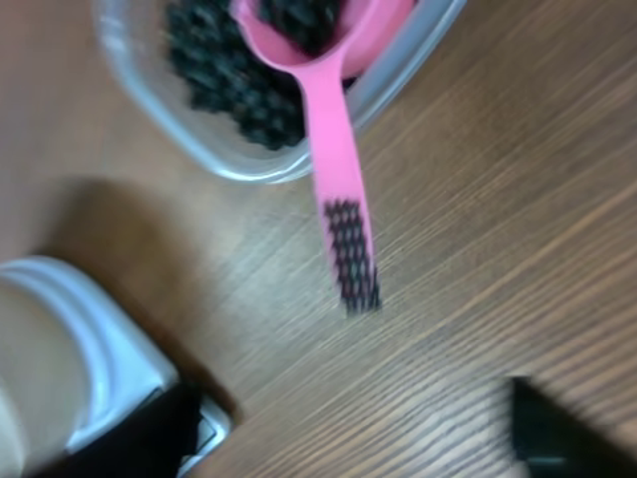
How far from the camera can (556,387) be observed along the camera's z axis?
23.0 cm

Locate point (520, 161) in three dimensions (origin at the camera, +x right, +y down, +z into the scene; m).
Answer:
(0.101, -0.039, 0.205)

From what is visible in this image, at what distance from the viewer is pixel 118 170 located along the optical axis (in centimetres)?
30.7

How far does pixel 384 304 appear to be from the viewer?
0.847ft

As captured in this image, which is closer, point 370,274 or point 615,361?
point 370,274

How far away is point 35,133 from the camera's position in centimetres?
32.8

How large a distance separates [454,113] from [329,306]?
0.449 ft

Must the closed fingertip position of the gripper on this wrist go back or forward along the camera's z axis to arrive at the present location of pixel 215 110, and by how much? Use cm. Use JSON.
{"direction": "forward", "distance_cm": 10.6}

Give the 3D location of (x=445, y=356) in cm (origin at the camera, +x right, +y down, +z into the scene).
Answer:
(7.6, 7.0, 25.2)

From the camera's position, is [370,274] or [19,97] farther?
[19,97]

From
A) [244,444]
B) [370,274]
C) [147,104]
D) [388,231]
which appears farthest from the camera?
[244,444]

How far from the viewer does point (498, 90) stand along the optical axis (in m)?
0.200

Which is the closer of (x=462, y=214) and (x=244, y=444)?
(x=462, y=214)

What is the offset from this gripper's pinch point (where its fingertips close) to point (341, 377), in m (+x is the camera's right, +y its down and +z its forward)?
(0.008, 0.057, 0.191)

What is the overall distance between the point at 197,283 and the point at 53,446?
0.444ft

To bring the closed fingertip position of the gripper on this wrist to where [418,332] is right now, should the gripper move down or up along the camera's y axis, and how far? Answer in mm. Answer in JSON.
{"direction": "down", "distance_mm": 22}

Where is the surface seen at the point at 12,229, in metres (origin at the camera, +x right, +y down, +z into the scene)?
(-0.247, -0.008, 0.370)

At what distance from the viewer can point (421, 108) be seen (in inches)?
8.53

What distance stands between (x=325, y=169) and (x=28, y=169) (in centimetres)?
28.8

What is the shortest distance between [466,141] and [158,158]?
0.643ft

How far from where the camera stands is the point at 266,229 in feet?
0.902

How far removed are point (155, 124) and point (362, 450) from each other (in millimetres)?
259

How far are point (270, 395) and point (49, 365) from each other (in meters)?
0.142

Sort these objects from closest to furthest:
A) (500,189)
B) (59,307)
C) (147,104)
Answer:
(147,104), (500,189), (59,307)

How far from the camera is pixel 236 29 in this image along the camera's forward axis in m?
0.190

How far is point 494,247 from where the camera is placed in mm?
222

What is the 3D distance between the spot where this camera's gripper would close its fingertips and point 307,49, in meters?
0.140
